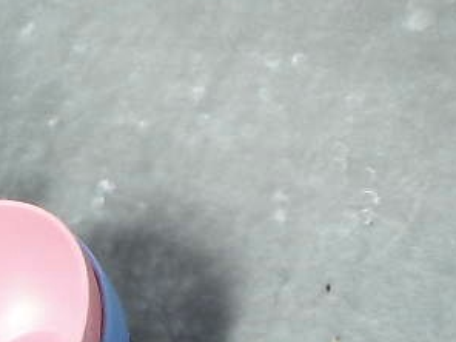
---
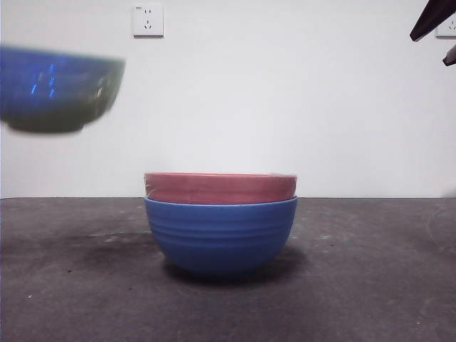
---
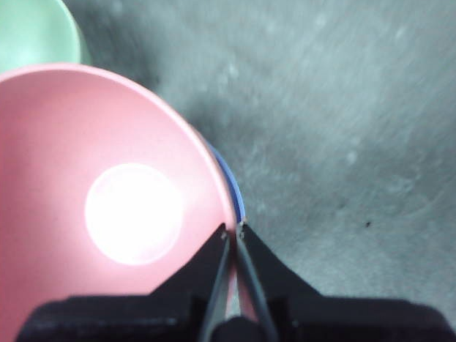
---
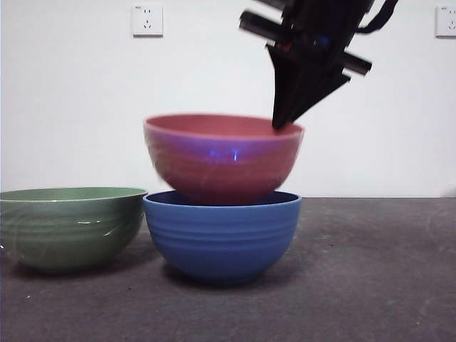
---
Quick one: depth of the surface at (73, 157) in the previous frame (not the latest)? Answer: 18.1 centimeters.
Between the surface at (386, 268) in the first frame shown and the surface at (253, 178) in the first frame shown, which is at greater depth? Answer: The surface at (253, 178) in the first frame shown.
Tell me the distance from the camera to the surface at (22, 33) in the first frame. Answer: 58.9 centimeters.
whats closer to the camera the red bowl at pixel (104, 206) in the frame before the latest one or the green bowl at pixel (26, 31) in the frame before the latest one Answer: The red bowl.
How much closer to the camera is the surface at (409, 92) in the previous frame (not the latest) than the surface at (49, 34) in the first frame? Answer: 29.6 centimeters.
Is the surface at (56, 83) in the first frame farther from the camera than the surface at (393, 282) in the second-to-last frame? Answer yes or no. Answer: Yes.
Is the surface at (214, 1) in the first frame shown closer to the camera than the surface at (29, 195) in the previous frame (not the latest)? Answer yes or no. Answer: No.
